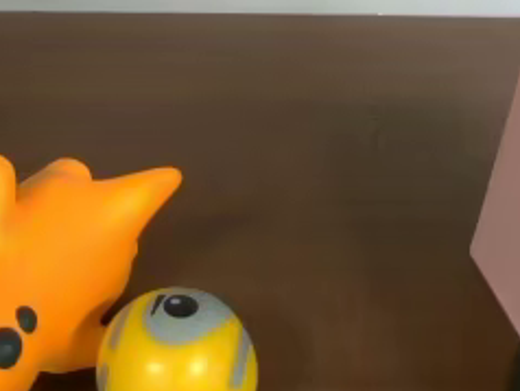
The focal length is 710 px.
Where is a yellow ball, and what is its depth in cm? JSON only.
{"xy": [175, 365], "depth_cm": 23.5}
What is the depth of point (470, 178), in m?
0.410
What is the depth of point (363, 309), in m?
0.323
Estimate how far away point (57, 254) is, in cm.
28.5
